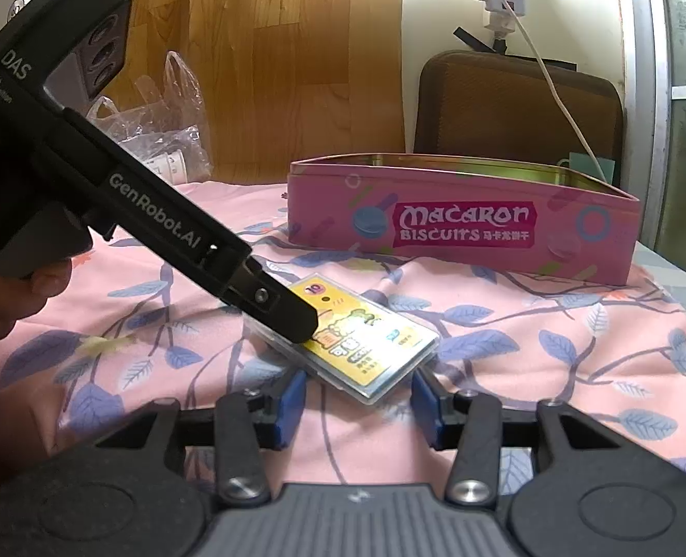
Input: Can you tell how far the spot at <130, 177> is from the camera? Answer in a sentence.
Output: It's 101 mm away.
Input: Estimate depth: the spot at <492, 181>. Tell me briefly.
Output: Estimated at 264 mm.
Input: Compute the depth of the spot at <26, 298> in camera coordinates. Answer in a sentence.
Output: The spot at <26, 298> sits about 125 mm away.
